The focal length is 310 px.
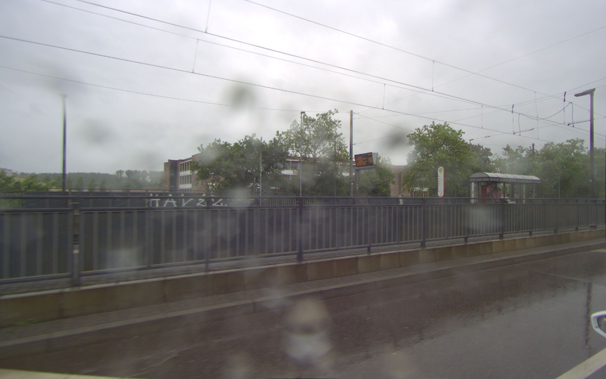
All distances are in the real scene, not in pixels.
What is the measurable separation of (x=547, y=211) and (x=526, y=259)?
9.47ft

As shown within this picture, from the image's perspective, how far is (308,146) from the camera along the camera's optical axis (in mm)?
35612

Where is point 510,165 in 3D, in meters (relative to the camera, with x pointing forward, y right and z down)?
(57.94, 38.26, -4.71)

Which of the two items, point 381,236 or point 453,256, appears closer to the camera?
point 381,236

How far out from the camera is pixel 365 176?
4224cm

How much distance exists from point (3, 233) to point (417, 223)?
6150 mm

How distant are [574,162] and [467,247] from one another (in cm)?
7410

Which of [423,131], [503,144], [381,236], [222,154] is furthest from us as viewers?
[503,144]

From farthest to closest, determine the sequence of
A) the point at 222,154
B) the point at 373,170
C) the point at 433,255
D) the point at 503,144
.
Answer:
the point at 503,144
the point at 373,170
the point at 222,154
the point at 433,255

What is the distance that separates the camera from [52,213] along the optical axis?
10515 mm

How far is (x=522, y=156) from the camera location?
55.0m

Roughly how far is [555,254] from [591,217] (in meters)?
4.59

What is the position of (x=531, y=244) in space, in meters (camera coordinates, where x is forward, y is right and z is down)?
(8.03, 5.83, 1.31)

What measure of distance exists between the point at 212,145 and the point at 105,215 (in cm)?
2039

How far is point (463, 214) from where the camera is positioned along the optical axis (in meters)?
6.96

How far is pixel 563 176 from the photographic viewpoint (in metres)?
69.2

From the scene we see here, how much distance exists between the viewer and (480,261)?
20.7 feet

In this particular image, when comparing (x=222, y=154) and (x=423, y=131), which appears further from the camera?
(x=423, y=131)

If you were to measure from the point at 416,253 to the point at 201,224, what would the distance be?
4.04m

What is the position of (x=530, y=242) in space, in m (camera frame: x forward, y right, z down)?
(8.15, 5.90, 1.27)

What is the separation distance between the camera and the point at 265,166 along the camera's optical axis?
36.8 meters

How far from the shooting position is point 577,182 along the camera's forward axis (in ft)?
255

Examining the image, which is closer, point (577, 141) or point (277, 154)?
point (277, 154)
